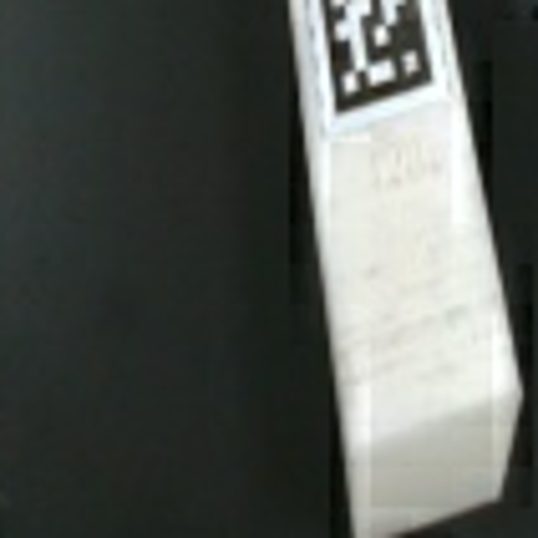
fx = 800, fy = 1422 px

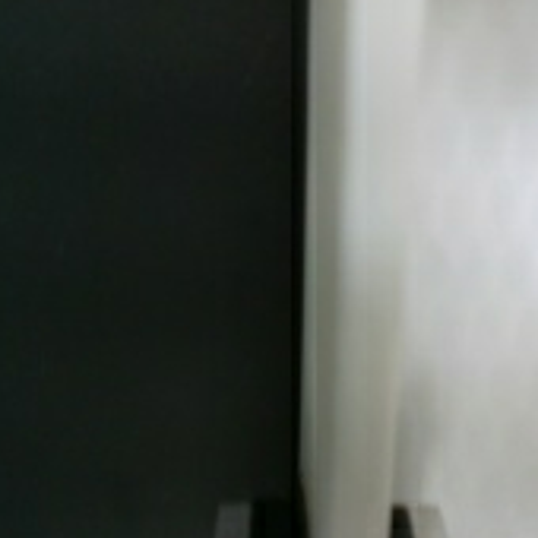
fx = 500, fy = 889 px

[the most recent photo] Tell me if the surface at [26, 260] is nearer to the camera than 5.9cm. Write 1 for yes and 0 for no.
0
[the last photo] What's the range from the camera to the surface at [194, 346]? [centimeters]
12
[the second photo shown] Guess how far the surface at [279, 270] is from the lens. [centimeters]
11
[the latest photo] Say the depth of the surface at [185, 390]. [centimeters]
12
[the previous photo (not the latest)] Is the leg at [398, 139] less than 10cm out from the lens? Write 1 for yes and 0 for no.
0
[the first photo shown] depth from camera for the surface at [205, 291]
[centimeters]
18
